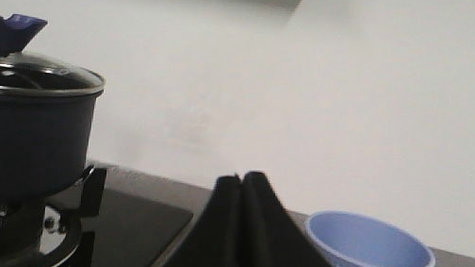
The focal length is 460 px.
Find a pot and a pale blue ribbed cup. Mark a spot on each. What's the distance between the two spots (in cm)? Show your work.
Pot: at (17, 110), depth ≈ 33.0 cm
Pale blue ribbed cup: at (384, 259), depth ≈ 32.9 cm
Gap across the image ≈ 28.1 cm
Depth gap = 33.0 - 32.9 = 0.1 cm
Total distance = sqrt(gap across the image^2 + depth gap^2) = sqrt(28.1^2 + 0.1^2) = 28.1 cm
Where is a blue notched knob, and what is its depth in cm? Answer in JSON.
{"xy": [7, 36], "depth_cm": 38.5}
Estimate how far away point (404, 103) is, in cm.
59.3
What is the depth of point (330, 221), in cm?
33.1
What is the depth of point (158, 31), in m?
0.647
